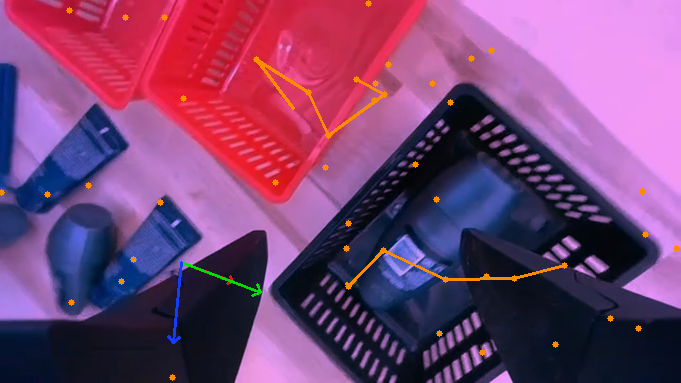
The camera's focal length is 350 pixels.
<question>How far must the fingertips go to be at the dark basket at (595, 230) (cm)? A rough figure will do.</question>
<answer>12</answer>
